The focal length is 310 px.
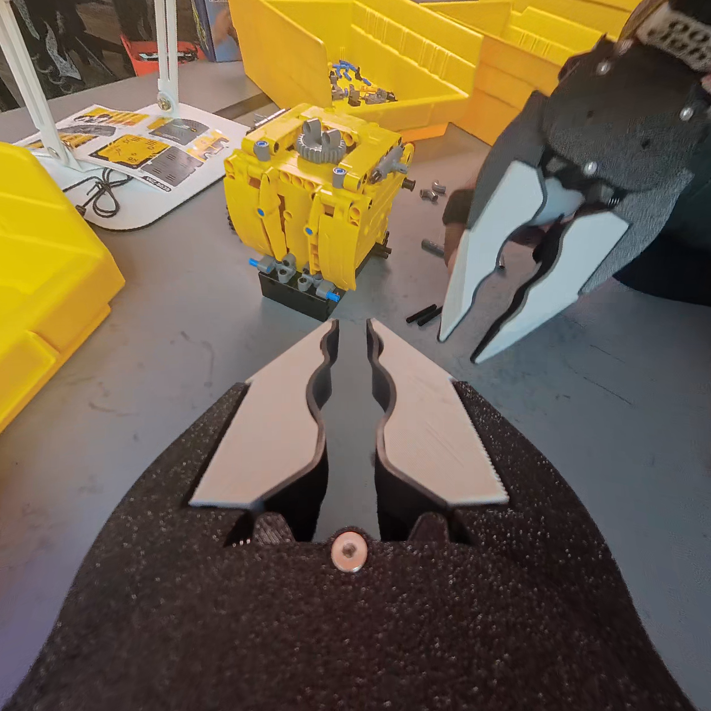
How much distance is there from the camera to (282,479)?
6.7 centimetres

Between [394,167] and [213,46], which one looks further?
[213,46]

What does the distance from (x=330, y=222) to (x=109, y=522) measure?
0.16 meters

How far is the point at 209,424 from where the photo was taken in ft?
0.27

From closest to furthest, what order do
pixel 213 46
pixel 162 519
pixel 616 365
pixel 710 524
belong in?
pixel 162 519 → pixel 710 524 → pixel 616 365 → pixel 213 46

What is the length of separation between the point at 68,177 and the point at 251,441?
374mm

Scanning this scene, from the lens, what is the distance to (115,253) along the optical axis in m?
0.26

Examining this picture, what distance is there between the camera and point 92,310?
19.0cm

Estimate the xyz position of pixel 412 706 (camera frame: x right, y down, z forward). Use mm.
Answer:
(7, 43, 38)

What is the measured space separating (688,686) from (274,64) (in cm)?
62.4

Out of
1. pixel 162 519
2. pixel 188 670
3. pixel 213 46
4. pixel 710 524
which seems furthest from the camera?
pixel 213 46

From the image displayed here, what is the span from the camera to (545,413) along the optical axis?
21.8 centimetres

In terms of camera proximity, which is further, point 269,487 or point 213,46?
point 213,46

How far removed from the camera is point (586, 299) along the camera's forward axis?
0.29 metres

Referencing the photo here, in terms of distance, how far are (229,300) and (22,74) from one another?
0.22 meters

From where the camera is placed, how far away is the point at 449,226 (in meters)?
0.21

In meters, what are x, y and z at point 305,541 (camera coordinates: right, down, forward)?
(-0.026, 0.096, 0.161)

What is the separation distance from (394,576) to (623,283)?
0.38m

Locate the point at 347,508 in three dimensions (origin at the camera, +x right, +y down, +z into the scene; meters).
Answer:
(-0.004, 0.086, 0.173)

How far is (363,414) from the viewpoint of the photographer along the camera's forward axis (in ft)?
0.67

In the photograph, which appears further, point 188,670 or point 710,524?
point 710,524

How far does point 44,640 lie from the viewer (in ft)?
0.44

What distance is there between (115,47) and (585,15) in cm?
255.9
